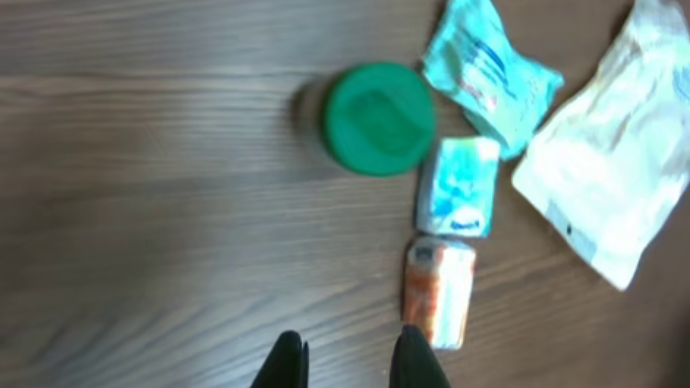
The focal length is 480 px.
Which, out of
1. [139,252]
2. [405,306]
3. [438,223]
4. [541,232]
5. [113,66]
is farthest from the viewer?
[541,232]

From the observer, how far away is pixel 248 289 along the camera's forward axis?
1.127 feet

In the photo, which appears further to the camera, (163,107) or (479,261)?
(479,261)

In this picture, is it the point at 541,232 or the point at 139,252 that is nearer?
the point at 139,252

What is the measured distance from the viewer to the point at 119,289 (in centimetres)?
31.6

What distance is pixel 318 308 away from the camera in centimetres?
36.4

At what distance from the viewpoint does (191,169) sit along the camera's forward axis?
0.318 metres

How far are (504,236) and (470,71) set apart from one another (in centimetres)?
15.0

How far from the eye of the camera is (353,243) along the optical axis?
14.33 inches

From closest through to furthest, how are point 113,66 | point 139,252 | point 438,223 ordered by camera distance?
point 113,66
point 139,252
point 438,223

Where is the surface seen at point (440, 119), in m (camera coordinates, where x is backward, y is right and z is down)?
(-0.371, 0.074, -0.058)

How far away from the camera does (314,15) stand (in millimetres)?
328

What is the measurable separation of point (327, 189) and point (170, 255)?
0.390ft

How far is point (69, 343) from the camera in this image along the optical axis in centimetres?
31.1

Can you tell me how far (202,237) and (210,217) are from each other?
15mm

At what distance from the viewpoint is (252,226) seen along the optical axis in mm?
337

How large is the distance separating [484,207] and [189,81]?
22.9 cm

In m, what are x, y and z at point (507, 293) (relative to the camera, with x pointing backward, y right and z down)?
(-0.418, 0.141, 0.087)

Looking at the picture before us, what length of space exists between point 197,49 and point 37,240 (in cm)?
15.9

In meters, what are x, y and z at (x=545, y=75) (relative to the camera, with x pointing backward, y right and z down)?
(-0.377, 0.158, -0.094)

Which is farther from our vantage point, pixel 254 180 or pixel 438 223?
pixel 438 223

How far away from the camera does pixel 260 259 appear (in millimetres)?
343

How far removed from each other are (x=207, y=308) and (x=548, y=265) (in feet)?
0.963
